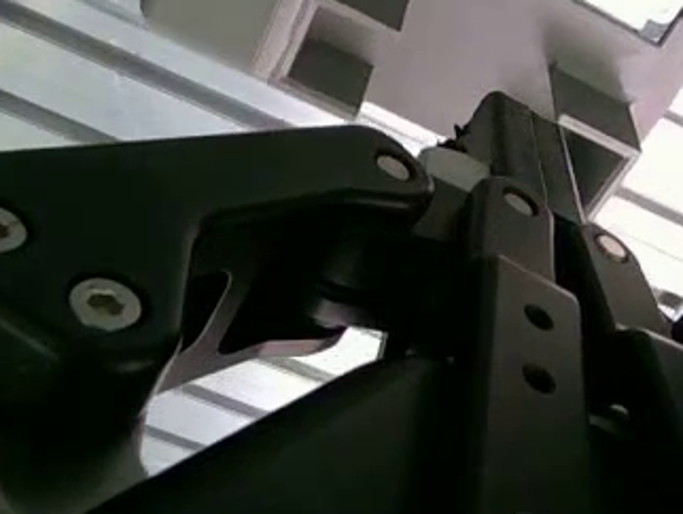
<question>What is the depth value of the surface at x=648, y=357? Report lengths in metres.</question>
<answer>0.10</answer>
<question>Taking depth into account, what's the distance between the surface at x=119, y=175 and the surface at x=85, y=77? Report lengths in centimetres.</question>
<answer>27</answer>
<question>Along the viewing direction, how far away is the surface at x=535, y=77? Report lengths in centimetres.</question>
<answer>31</answer>
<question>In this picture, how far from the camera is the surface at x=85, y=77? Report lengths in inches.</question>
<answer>14</answer>
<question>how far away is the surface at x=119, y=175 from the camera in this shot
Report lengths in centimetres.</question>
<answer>9</answer>
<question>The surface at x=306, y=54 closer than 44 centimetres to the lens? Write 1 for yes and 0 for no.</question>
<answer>1</answer>
